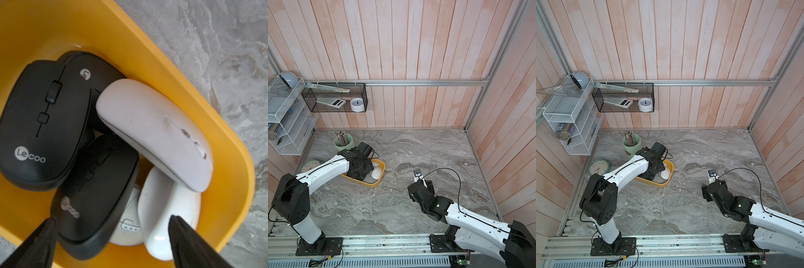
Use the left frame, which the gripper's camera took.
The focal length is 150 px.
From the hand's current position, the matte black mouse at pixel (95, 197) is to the left.
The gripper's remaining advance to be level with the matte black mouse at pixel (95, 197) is 18 mm.
